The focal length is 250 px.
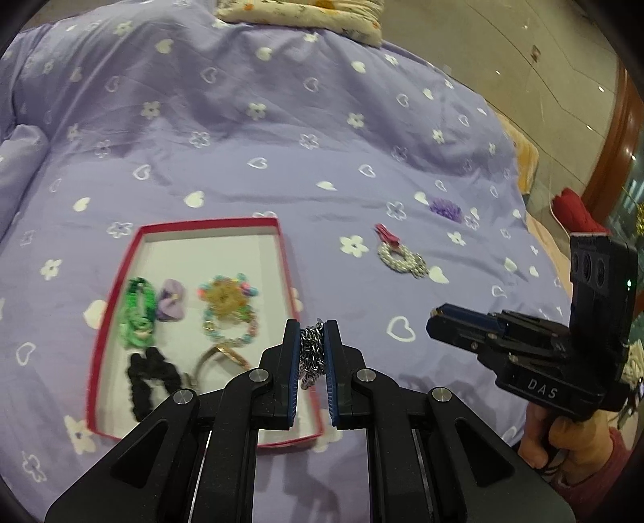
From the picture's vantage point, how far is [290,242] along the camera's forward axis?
0.358 metres

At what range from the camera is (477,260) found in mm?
401

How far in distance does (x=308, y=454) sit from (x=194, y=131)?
57.0 cm

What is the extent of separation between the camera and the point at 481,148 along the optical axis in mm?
588

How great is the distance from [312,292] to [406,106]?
1.853 ft

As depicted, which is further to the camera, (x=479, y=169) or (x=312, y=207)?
(x=479, y=169)

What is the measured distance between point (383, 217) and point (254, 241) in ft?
0.765

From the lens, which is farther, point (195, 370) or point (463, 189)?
point (463, 189)

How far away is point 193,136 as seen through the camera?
432 millimetres

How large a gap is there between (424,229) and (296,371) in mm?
433

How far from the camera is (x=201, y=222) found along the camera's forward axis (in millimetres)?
331

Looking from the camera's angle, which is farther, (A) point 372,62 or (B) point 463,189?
(B) point 463,189

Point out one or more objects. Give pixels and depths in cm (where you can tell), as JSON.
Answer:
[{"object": "chain", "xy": [312, 354]}, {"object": "tray", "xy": [281, 257], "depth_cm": 31.3}]

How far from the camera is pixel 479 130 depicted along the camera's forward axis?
57.5cm

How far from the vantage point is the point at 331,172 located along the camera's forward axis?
0.491 meters

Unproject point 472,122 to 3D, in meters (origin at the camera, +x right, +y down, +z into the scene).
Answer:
(0.517, -0.455, 0.570)

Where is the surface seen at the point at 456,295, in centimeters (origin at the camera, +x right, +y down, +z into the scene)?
(22.6, 4.7, 33.6)

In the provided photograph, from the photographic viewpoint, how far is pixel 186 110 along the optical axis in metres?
0.404
